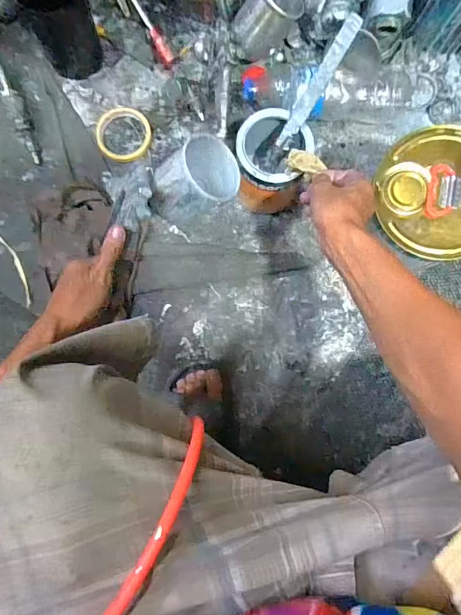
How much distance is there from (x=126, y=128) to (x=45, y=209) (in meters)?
0.20

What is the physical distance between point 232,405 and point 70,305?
1.214 ft

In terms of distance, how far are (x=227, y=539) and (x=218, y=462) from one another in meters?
0.05

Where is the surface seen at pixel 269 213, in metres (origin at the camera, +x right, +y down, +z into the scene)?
(0.067, -0.161, 0.710)

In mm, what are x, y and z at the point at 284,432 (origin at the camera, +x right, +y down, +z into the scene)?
(91, 211, 704)

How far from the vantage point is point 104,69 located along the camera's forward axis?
731mm

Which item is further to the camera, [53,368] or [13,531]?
[53,368]

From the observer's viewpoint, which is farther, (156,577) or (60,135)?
(60,135)

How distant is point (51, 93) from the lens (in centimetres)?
71.9

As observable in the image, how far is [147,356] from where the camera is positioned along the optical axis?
0.39 m

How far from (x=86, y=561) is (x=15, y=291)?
597 millimetres

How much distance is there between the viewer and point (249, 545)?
28.3 centimetres

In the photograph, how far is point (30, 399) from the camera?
0.25 metres

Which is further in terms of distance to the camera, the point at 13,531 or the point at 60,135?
the point at 60,135

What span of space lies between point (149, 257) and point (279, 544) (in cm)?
51.3

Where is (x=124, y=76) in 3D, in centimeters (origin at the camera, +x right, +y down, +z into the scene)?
(-18.6, -40.6, 73.2)

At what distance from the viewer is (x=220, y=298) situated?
2.354 ft

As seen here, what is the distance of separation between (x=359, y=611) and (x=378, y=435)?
420mm

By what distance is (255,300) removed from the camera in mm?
716

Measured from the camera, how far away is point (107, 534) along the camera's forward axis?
0.801ft

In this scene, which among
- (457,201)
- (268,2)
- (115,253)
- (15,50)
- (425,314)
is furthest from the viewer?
(15,50)

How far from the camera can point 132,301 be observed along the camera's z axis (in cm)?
70.5

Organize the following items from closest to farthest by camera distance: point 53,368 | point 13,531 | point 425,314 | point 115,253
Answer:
point 13,531 < point 53,368 < point 425,314 < point 115,253
